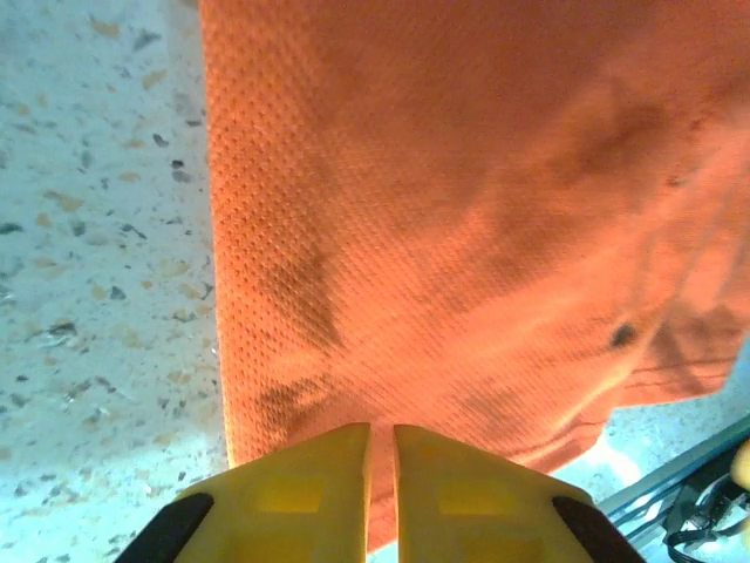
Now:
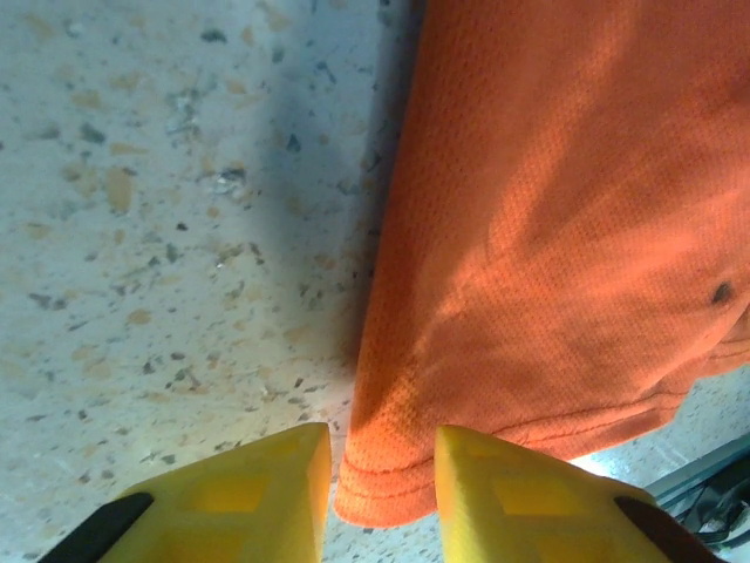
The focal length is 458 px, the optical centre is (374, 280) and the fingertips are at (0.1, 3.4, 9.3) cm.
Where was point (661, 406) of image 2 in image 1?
[580, 436]
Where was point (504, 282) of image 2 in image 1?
[372, 362]
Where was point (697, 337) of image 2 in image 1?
[603, 377]
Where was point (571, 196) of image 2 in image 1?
[425, 279]
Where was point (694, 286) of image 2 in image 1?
[591, 334]
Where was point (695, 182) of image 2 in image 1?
[563, 247]
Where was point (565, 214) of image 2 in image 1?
[423, 295]
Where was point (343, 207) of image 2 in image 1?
[185, 332]
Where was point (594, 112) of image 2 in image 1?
[429, 206]
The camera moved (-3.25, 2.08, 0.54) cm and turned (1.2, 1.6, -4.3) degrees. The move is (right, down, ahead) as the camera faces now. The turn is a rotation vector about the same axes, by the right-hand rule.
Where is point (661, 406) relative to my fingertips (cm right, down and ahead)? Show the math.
In image 1: (580, 436)
Lens distortion: small
Corrected for the turn = (580, 436) rotated by (-1.2, -1.6, 4.3) degrees = (554, 459)
Shift in x = 554 - 661 = -107 px
Pixels from centre = 554 - 374 = 180 px
Depth = (focal length × move right - pixels from centre × move ahead) / shift = (458 × (-3.25) - 180 × 0.54) / (-107) = (-1488.5 - 97.2) / (-107) = -1585.7 / (-107) = 14.8 cm
Right of the camera ≈ 9.4 cm
Down from the camera ≈ 4.1 cm
From the fingertips = (right, down, depth) - fingertips = (9.4, 4.1, 14.8) - (0.1, 3.4, 9.3) = (9.3, 0.7, 5.5) cm
If I closed now, would that point be between the fingertips? no
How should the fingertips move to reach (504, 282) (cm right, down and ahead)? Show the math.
In image 1: (372, 362)
Lens distortion: small
Corrected for the turn = (372, 362) rotated by (-1.2, -1.6, 4.3) degrees = (353, 371)
Shift in x = 353 - 504 = -151 px
Pixels from centre = 353 - 374 = -21 px
Depth = (focal length × move right - pixels from centre × move ahead) / shift = (458 × (-3.25) - (-21) × 0.54) / (-151) = (-1488.5 - (-11.34)) / (-151) = -1477.16 / (-151) = 9.8 cm
Right of the camera = (x - centre x) × depth / focal length = (504 - 374) × 9.8 / 458 = 2.8 cm
Down from the camera = (y - centre y) × depth / focal length = (282 - 280) × 9.8 / 458 = 0.0 cm
From the fingertips = (right, down, depth) - fingertips = (2.8, 0.0, 9.8) - (0.1, 3.4, 9.3) = (2.7, -3.4, 0.5) cm
If I closed now, would that point be between the fingertips? no
